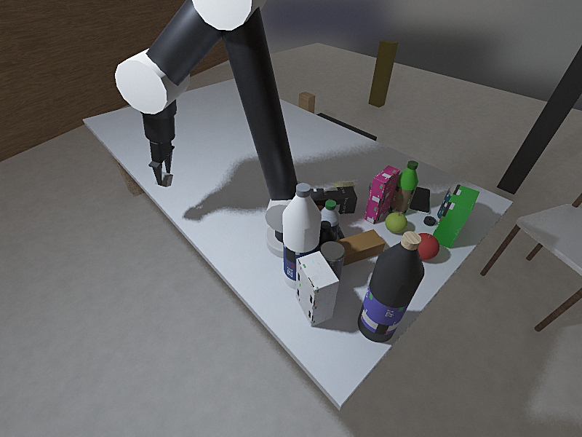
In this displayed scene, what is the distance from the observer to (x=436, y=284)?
2.641ft

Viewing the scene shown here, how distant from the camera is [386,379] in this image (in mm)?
1394

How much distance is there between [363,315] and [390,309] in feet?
0.319

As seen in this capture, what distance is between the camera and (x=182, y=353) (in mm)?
1478

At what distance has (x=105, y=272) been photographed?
184.1cm

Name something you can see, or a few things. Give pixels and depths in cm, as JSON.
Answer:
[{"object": "bottle", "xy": [404, 189], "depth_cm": 92.4}, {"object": "block", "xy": [361, 246], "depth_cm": 84.4}, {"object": "box", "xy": [455, 215], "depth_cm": 82.6}, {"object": "phone", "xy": [420, 201], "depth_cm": 105.1}]

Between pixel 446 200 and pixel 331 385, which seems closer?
pixel 331 385

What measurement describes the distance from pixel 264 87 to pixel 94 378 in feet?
5.148

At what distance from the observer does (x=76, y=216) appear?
221.1 centimetres

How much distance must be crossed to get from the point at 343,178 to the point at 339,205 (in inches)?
8.56

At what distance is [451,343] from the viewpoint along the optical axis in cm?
152.2

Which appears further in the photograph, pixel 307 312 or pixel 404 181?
pixel 404 181

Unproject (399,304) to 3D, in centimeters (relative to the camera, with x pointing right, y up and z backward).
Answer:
(21.2, -16.8, -57.3)

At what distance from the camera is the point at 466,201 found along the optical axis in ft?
2.683

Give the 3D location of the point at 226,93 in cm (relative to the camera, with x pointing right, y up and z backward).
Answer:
(-39.8, 77.0, -181.5)

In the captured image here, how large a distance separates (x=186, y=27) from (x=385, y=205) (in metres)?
0.731

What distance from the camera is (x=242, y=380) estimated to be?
1.388 metres

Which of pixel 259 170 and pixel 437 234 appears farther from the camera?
pixel 259 170
